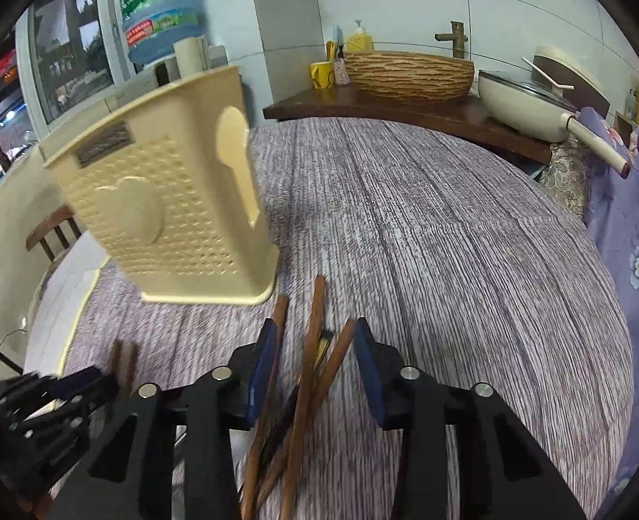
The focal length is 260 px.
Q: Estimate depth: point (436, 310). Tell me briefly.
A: The camera is separated from point (436, 310) by 16.4 cm.
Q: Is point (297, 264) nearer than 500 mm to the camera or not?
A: yes
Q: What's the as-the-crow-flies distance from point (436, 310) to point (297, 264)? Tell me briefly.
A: A straight line from point (436, 310) to point (297, 264) would be 11.4 cm long.
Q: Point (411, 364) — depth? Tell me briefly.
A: The camera sees point (411, 364) at a depth of 14.1 cm.
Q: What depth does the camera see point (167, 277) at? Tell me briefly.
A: The depth of point (167, 277) is 16.9 cm.
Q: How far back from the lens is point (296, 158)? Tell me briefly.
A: Point (296, 158) is at a depth of 34.6 cm.
